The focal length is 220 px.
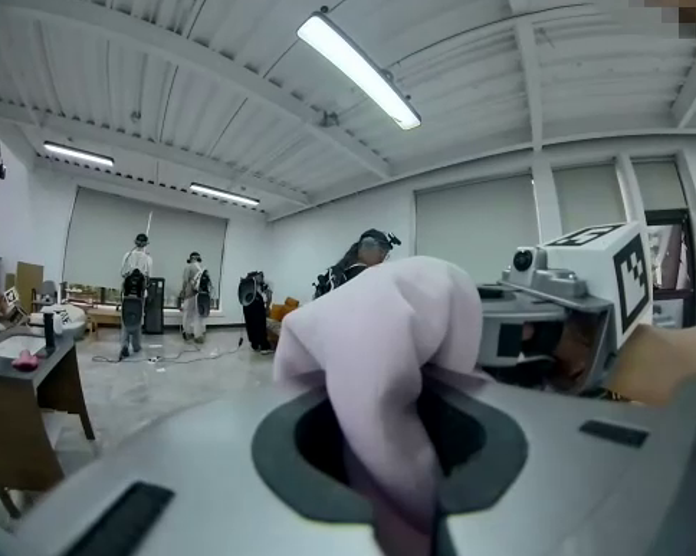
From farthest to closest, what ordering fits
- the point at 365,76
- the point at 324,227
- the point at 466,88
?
the point at 324,227
the point at 466,88
the point at 365,76

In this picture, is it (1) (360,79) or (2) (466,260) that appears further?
(2) (466,260)

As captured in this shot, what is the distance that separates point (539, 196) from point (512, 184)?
40.5 centimetres

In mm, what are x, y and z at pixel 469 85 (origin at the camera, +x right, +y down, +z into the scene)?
(1016, -1686, 1279)

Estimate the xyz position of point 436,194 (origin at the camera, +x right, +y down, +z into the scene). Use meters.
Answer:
(1.230, -1.174, 2.739)

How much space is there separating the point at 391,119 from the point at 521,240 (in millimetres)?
2022

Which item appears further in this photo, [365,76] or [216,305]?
[216,305]

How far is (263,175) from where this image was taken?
3474 mm

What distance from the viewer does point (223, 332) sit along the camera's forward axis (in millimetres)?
4584

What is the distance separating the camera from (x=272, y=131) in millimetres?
2252

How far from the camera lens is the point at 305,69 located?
135.4cm

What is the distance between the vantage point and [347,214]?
3735 mm

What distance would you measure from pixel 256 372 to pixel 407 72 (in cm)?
371.5

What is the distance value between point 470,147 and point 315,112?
182.5cm

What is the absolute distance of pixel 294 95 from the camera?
1.661 meters

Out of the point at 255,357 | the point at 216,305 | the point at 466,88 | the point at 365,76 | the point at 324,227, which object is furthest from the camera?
the point at 216,305

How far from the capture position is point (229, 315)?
4.994m

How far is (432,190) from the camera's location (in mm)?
2762

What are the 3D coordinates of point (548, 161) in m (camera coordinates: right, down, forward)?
(2.229, -1.289, 1.608)

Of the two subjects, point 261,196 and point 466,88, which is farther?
point 261,196

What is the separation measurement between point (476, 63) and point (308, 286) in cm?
422.6

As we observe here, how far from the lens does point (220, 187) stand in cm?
388.4

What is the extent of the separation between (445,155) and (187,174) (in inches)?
170.59
